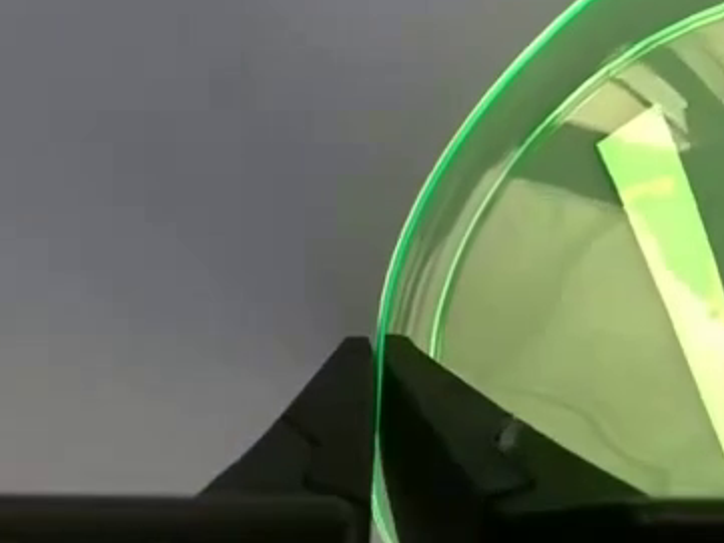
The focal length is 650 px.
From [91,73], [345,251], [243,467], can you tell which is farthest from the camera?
[345,251]

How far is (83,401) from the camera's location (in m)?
0.11

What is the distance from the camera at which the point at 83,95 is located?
0.09 metres

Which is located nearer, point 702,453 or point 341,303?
point 341,303

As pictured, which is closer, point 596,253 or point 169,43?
point 169,43

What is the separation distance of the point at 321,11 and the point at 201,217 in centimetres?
3.5

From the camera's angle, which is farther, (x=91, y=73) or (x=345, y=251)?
(x=345, y=251)

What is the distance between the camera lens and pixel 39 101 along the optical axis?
8.5cm

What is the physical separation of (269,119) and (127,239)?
0.094 ft

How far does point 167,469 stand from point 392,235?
0.198 feet

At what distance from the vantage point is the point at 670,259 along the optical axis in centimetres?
12.4

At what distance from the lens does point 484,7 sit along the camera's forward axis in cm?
9.5

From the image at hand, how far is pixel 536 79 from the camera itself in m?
0.10

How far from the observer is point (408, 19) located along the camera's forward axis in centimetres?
9.2

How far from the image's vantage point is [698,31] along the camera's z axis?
4.35 inches

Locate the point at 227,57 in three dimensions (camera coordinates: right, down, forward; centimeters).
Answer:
(-1.9, -3.0, 8.9)

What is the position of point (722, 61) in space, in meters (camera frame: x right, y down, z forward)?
(0.060, -0.036, 0.113)

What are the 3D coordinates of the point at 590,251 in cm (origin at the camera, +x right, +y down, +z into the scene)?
(4.0, -0.4, 11.9)

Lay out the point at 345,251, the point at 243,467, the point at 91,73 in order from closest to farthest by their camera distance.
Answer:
1. the point at 243,467
2. the point at 91,73
3. the point at 345,251

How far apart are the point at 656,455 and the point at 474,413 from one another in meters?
0.08

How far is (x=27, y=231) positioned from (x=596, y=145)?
9.3cm

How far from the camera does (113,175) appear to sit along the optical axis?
0.302 ft

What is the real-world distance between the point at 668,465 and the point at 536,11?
0.10 meters
